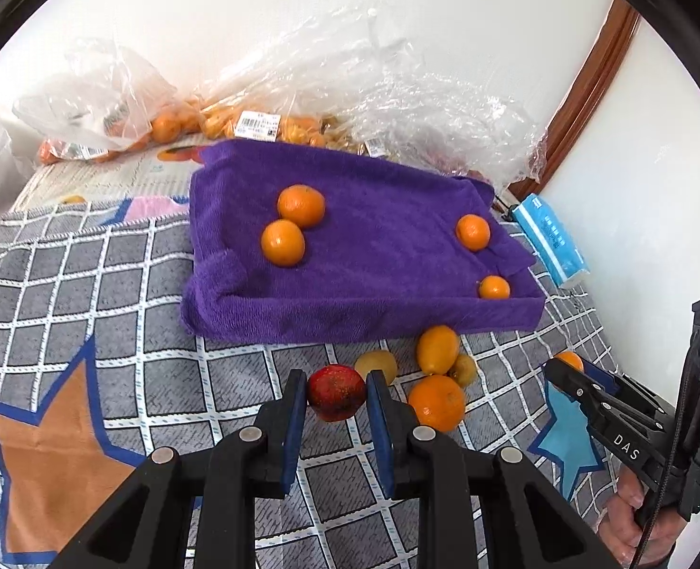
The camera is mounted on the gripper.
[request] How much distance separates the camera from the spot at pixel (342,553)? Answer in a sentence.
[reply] The photo places the spot at pixel (342,553) at a depth of 0.107 m.
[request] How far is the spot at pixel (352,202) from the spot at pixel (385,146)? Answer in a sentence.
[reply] The distance separating the spot at pixel (352,202) and the spot at pixel (385,146) is roughly 0.121 m.
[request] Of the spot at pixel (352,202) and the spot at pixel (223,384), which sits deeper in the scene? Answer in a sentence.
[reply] Of the spot at pixel (352,202) and the spot at pixel (223,384), the camera is farther from the spot at pixel (352,202).
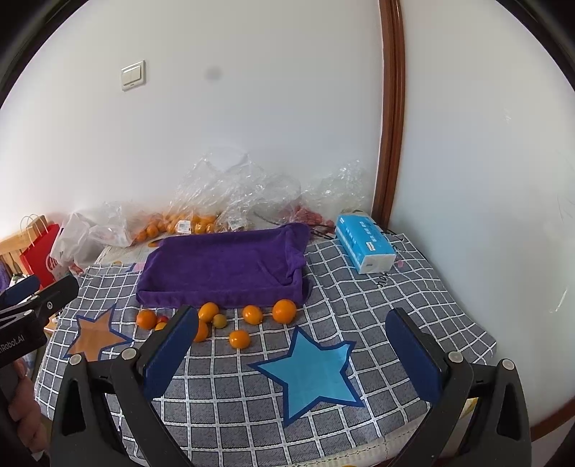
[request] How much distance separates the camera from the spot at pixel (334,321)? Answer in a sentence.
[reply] The photo places the spot at pixel (334,321) at a depth of 0.349 m.
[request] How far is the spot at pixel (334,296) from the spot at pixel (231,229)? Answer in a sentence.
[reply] The distance separating the spot at pixel (334,296) and the spot at pixel (231,229) is roughly 0.325 m.
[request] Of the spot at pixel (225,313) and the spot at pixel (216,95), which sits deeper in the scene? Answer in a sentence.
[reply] Of the spot at pixel (225,313) and the spot at pixel (216,95), the camera is farther from the spot at pixel (216,95).
